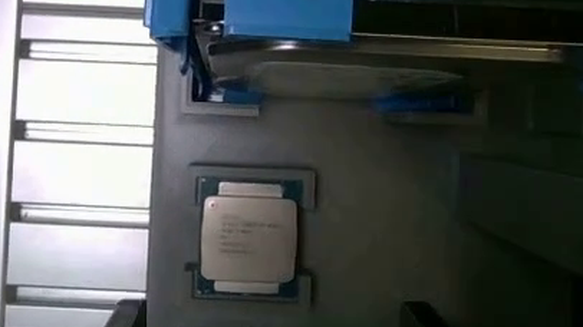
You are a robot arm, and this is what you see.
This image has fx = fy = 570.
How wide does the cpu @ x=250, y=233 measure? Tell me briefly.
Edge to edge, the cpu @ x=250, y=233 spans 4.2 cm.

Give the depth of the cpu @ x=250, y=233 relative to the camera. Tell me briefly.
Seen from the camera, the cpu @ x=250, y=233 lies at a depth of 24.3 cm.

